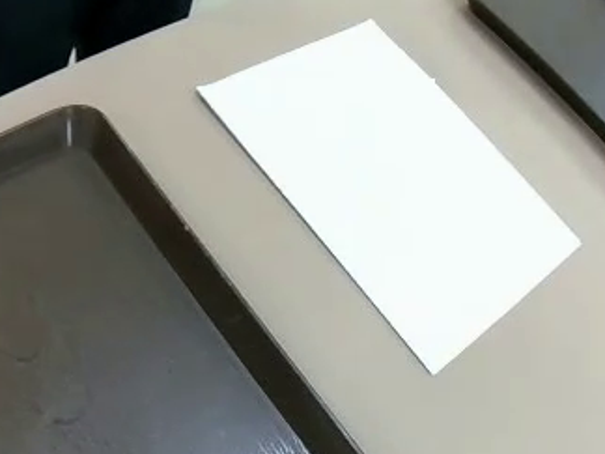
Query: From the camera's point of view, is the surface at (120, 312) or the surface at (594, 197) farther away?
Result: the surface at (594, 197)
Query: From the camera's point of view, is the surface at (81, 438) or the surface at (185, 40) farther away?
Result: the surface at (185, 40)
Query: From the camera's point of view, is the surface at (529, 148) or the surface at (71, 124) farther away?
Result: the surface at (529, 148)
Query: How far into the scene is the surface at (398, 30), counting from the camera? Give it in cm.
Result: Around 65.9 centimeters.
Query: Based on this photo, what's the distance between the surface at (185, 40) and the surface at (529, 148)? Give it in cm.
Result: It's about 33.5 centimeters.
